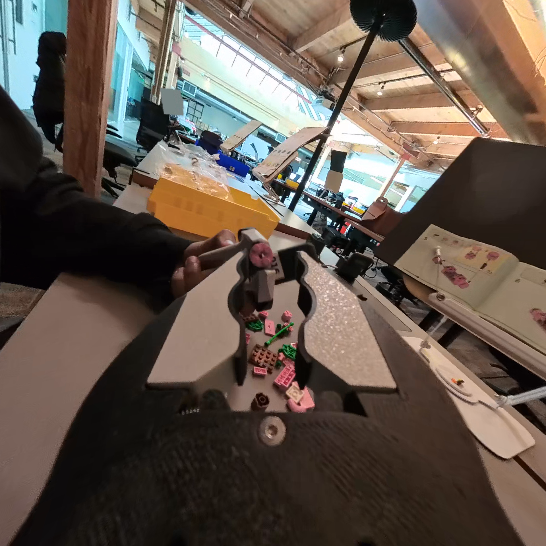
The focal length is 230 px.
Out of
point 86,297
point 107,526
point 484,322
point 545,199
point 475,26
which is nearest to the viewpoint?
point 107,526

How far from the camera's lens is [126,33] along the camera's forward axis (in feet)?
15.763

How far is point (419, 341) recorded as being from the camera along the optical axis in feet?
1.745

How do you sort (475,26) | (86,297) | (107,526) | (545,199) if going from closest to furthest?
1. (107,526)
2. (86,297)
3. (545,199)
4. (475,26)

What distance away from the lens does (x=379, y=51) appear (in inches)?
170.19

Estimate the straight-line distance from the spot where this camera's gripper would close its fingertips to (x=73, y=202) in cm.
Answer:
28.2

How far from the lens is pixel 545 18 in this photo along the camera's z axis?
5.710ft

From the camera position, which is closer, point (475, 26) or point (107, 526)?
point (107, 526)

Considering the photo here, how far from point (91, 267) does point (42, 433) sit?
19.0 centimetres

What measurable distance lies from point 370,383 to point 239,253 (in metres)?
0.088

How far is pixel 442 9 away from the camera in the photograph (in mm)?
1925

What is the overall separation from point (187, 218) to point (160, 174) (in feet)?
0.448

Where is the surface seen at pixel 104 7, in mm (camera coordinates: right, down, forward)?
(-892, -1406, 1214)

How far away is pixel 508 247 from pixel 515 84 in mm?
3860

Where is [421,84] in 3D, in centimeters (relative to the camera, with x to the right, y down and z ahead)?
(295.2, -374.2, 454.3)

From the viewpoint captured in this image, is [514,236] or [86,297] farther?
[514,236]

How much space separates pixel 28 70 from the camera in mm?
3668

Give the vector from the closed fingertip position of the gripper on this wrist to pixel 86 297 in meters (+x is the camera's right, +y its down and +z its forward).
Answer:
(-0.211, 0.042, 0.107)

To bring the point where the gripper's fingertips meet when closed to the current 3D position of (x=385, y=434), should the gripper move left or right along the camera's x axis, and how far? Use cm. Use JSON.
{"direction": "right", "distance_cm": 2.4}

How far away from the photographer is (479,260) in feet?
1.164

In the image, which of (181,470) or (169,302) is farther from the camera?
(169,302)

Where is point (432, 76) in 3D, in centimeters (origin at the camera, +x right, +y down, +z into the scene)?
(243.5, -299.8, 348.7)

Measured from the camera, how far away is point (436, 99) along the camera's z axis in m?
4.530

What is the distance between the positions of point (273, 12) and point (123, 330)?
22.113 feet

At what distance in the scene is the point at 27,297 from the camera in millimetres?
1047

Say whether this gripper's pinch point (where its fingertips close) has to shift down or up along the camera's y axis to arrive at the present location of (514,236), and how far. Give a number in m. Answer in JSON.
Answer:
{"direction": "up", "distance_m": 0.041}

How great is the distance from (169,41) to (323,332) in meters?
6.852
